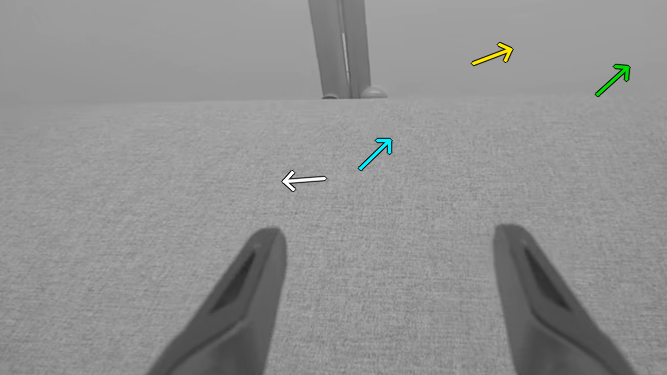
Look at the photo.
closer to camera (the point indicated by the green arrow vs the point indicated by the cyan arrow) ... the point indicated by the cyan arrow
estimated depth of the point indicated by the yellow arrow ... 0.691 meters
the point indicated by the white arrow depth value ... 0.323 meters
